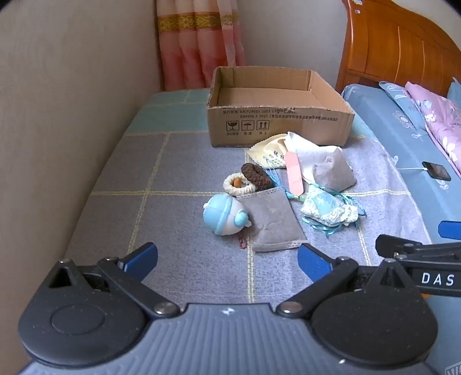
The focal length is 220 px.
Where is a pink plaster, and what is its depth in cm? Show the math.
Location: (294, 172)
Endpoints: (290, 151), (297, 196)
Span in the image = sqrt((297 - 290)^2 + (196 - 151)^2) = 46 px
Actual span ≈ 6.5 cm
Depth = focal length * actual span / span in the image = 220 * 6.5 / 46 = 31.1 cm
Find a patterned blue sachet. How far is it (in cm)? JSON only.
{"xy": [328, 208], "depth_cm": 24.6}
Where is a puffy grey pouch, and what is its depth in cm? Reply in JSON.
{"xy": [334, 171], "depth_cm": 28.0}
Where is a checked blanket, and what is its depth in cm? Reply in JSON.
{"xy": [179, 259], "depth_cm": 23.1}
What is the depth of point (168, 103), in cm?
47.8
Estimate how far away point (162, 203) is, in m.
0.286
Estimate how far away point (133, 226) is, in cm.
26.1
